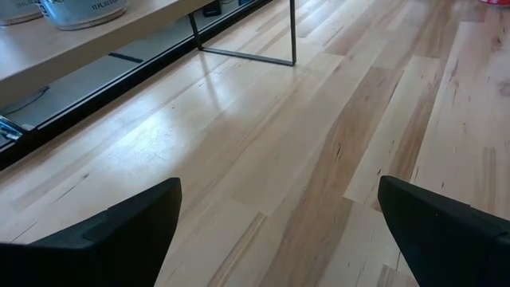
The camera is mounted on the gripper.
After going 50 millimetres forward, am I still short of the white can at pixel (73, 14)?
Yes
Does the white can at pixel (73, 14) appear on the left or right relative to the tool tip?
Left
